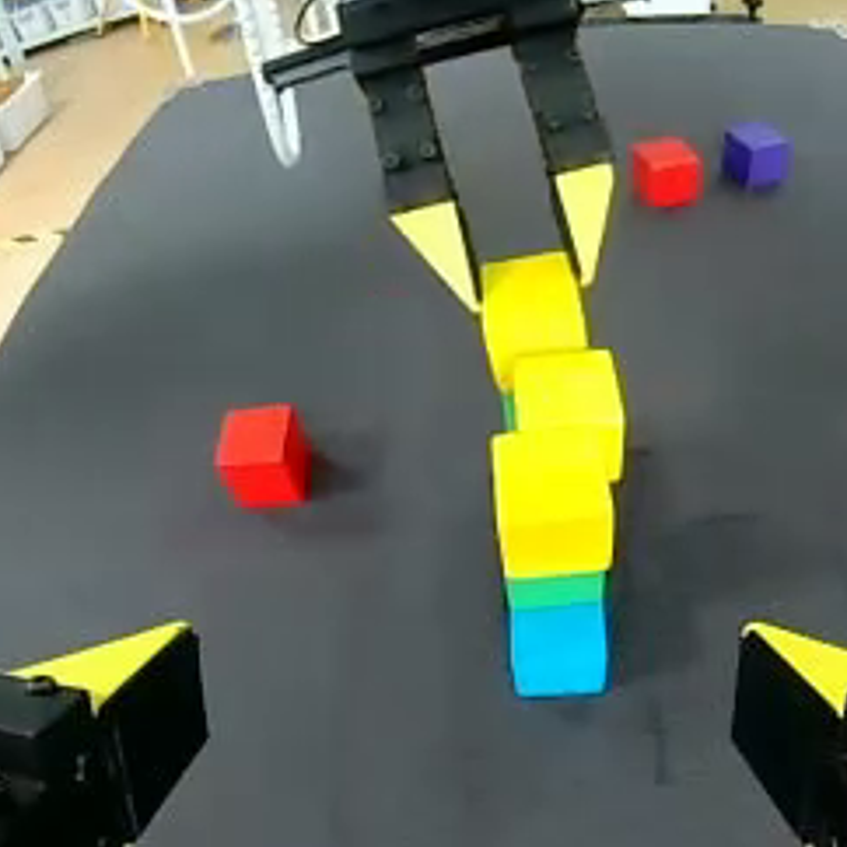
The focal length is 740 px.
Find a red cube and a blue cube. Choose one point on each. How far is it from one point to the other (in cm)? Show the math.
Red cube: pixel (257, 453), depth ≈ 28.8 cm
Blue cube: pixel (554, 638), depth ≈ 22.1 cm
Gap across the image ≈ 12.5 cm
Depth gap = 28.8 - 22.1 = 6.7 cm
Distance = √(gap across the image² + depth gap²) = √(12.5² + 6.7²) = 14.2 cm
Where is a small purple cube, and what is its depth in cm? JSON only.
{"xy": [757, 155], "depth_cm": 41.7}
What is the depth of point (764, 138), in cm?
42.2
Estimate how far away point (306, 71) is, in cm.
23.4
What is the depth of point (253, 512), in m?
0.303
